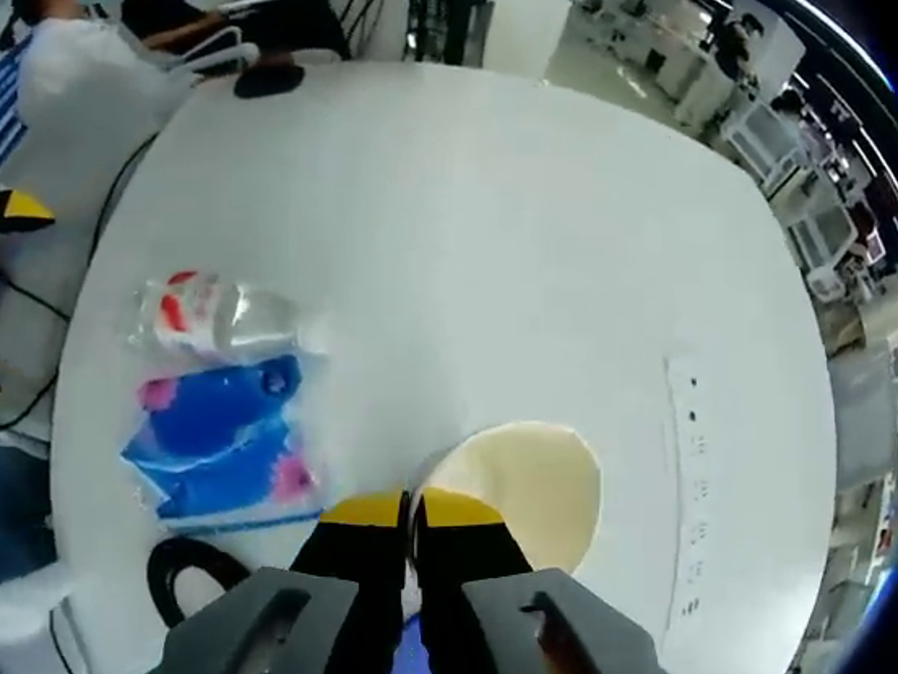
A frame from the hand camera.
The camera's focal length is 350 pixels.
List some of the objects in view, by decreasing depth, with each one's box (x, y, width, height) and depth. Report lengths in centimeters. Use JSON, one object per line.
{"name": "black computer mouse", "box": [234, 63, 71, 36], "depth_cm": 34.2}
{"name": "blue plastic packet", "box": [122, 356, 180, 115], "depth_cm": 19.3}
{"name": "blue plastic packet", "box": [145, 416, 144, 104], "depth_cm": 18.2}
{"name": "clear plastic bottle", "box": [130, 270, 169, 94], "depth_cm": 17.5}
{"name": "black tape roll", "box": [146, 536, 104, 93], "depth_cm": 16.0}

